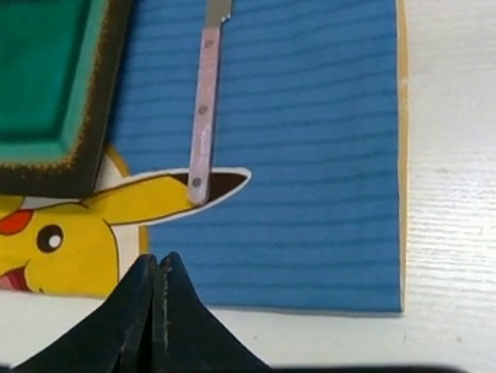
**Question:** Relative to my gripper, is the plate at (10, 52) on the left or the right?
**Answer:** Left, as far as I can tell.

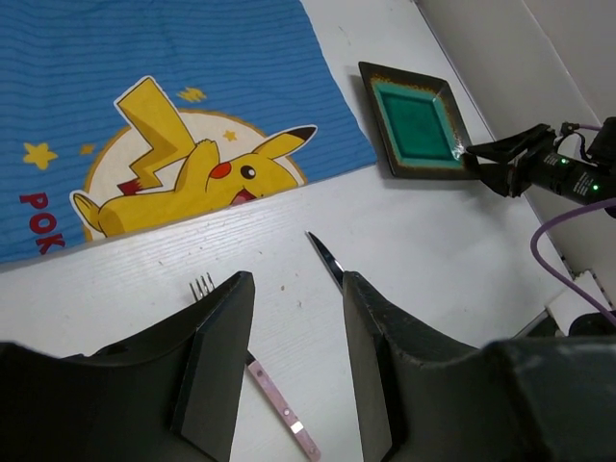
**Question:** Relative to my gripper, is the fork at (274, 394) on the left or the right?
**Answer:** Left, as far as I can tell.

